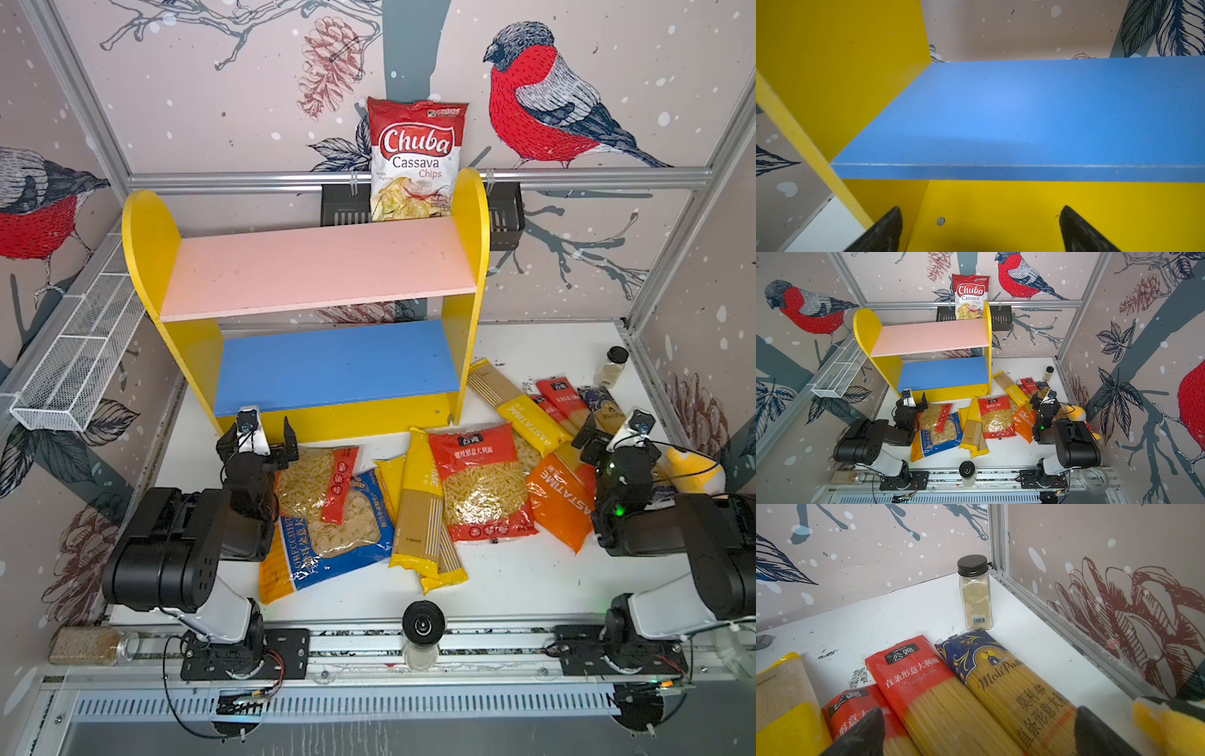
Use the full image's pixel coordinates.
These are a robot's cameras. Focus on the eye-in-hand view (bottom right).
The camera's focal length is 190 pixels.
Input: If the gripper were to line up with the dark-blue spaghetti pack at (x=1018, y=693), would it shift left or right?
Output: right
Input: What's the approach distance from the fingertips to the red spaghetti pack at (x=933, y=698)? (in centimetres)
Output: 6.8 centimetres
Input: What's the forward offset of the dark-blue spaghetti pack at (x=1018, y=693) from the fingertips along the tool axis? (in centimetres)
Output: 7.1 centimetres
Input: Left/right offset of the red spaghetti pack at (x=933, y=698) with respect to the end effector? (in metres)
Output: left 0.047 metres
